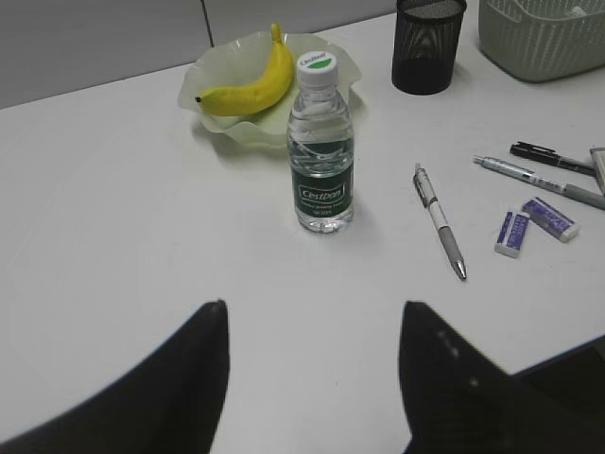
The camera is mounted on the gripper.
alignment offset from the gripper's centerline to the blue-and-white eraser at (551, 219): 22.6 centimeters right, 9.0 centimeters down.
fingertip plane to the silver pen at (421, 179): 37.0 centimeters.
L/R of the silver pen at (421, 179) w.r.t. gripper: Right.
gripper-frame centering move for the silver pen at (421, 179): 11.9 centimeters right, 7.1 centimeters down.
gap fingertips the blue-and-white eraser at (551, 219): 39.0 centimeters.
